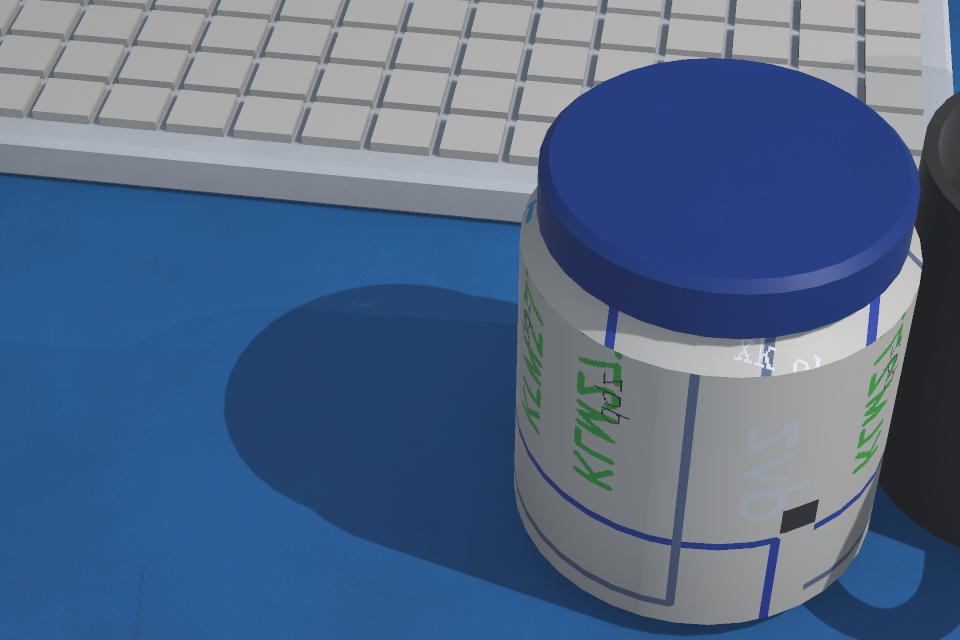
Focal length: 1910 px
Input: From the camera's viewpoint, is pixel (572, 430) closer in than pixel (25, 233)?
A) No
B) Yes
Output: B)
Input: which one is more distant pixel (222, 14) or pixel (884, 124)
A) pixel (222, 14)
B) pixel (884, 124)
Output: A)
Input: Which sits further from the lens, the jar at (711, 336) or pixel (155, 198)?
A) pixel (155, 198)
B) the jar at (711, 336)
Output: A)
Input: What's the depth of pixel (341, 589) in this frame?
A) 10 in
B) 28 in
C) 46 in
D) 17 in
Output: D)
